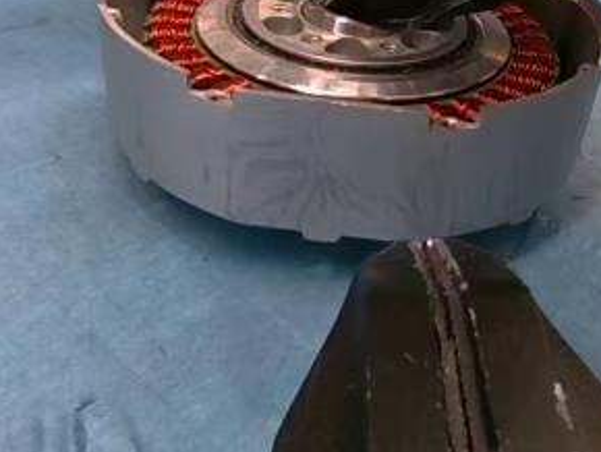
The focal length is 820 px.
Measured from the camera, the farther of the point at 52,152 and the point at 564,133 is the point at 52,152.
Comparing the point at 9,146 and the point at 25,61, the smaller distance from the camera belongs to the point at 9,146.
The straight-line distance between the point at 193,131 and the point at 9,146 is 2.0 inches.
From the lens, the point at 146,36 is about 5.8 inches away.
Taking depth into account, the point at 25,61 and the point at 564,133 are 4.8 inches apart.
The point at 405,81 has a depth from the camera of 5.3 inches.
